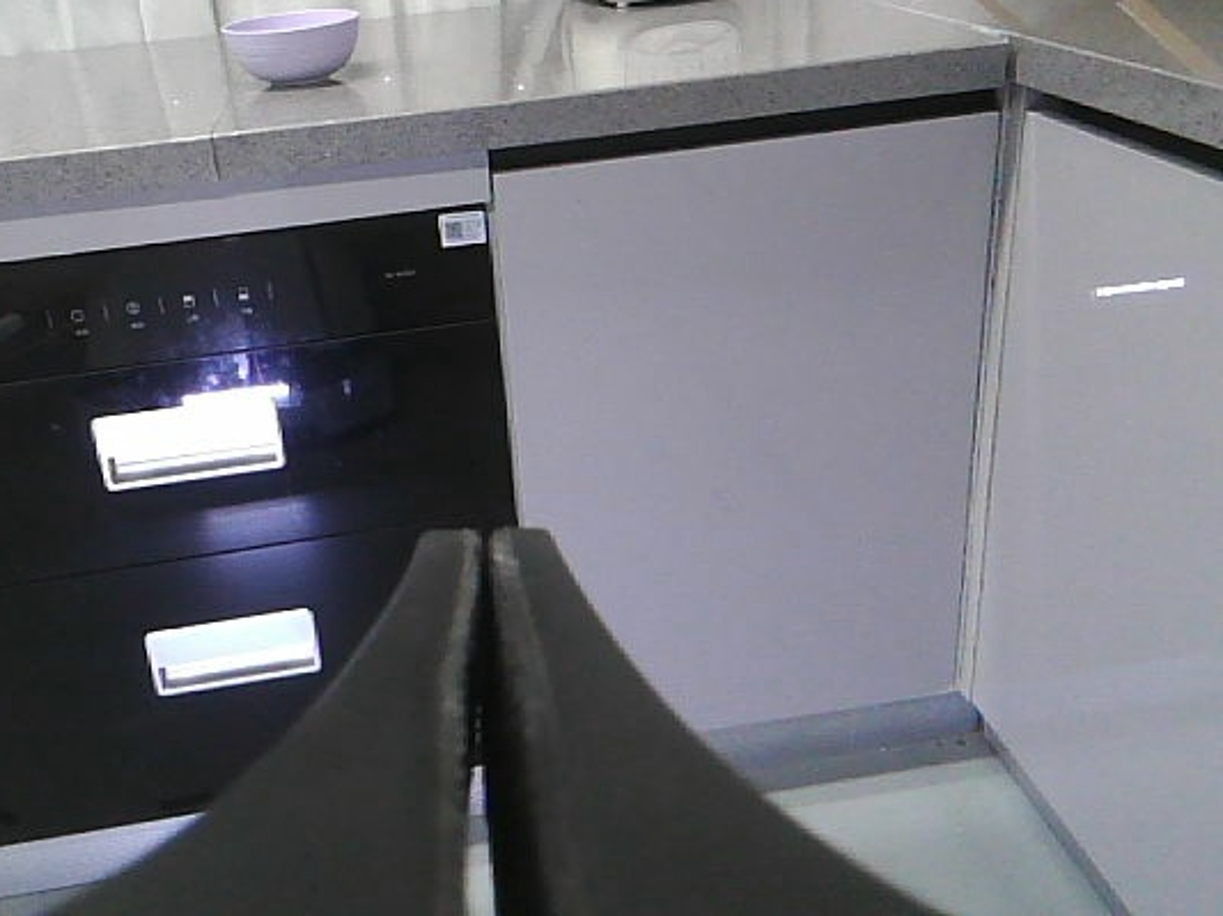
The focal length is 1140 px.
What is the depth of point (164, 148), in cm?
93.4
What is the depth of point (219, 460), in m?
1.069
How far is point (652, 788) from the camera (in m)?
0.072
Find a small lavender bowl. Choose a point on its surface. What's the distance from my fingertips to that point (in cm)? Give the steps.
Where the fingertips would meet: at (489, 615), depth ≈ 12.0 cm
Small lavender bowl: at (287, 49), depth ≈ 106.3 cm
Ahead = object depth - fingertip depth = 106.3 - 12.0 = 94.3 cm
Right of the fingertips ≈ -18.7 cm
Down from the fingertips ≈ -29.2 cm
Straight-line distance = sqrt(ahead^2 + right^2 + down^2) = sqrt(94.3^2 + (-18.7)^2 + (-29.2)^2) = 100.5 cm
